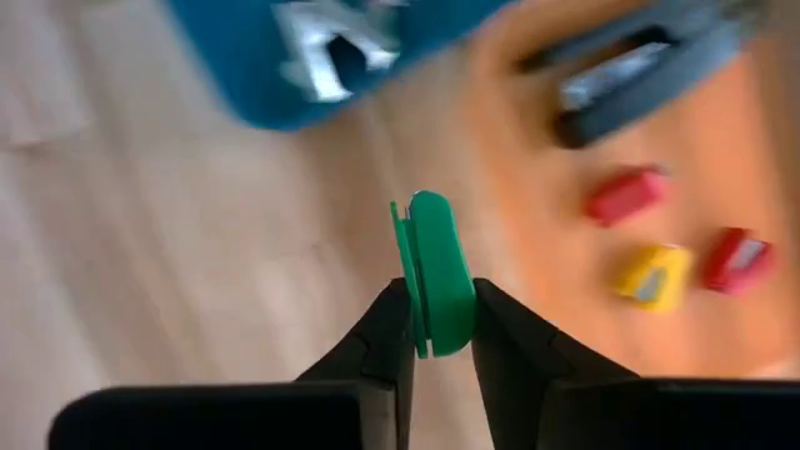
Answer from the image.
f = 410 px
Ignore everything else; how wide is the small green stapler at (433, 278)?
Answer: 1.5 centimetres
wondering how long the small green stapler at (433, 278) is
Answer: 4.1 centimetres
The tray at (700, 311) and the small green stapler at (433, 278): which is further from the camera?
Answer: the tray
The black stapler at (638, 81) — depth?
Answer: 19.3 centimetres
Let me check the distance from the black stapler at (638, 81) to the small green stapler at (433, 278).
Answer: 16.3 centimetres
